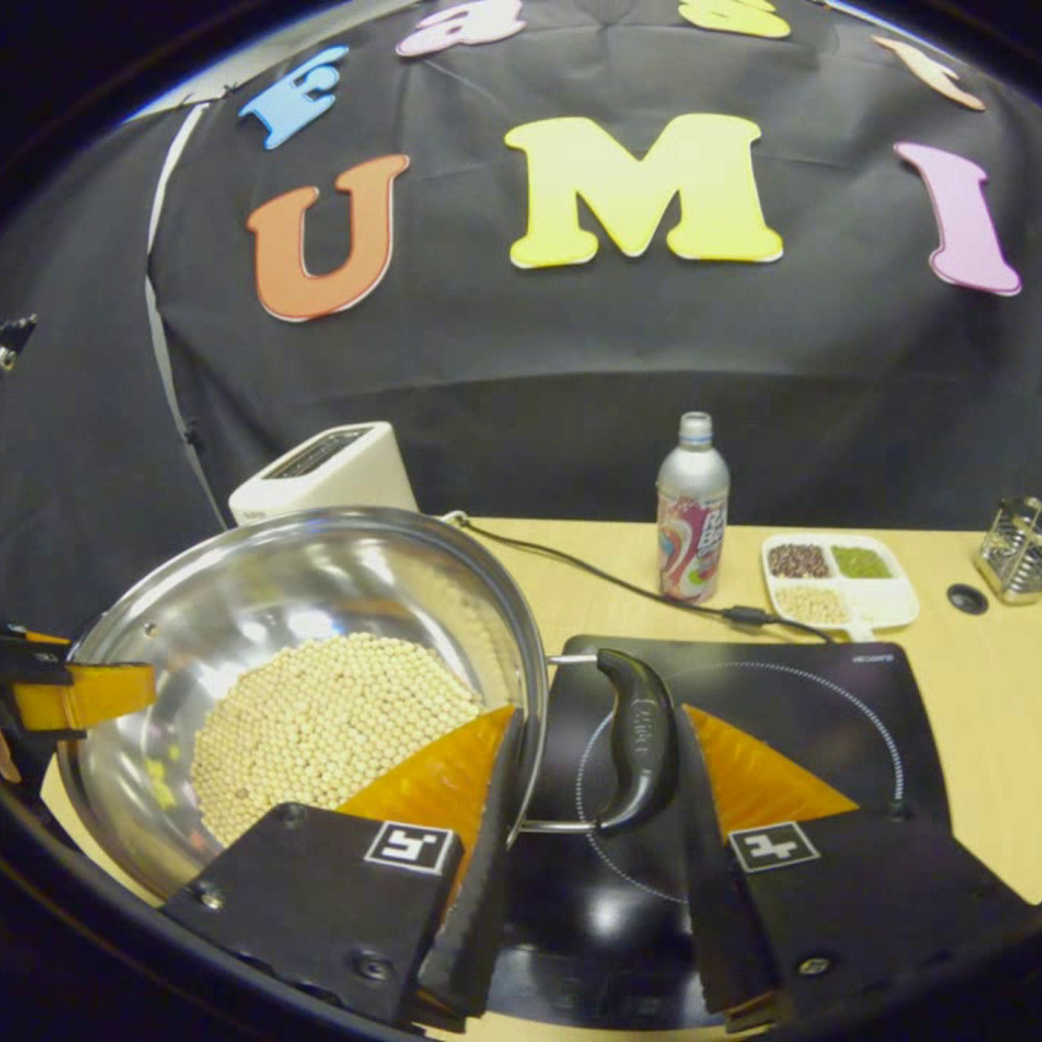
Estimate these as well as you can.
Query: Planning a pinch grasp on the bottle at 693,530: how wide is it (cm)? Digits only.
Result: 6.3
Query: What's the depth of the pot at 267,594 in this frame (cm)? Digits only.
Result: 24.6
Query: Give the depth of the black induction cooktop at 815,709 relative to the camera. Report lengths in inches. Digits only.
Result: 10.5
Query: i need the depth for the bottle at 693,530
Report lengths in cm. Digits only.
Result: 40.8
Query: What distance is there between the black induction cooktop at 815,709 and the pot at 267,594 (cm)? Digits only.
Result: 37.4
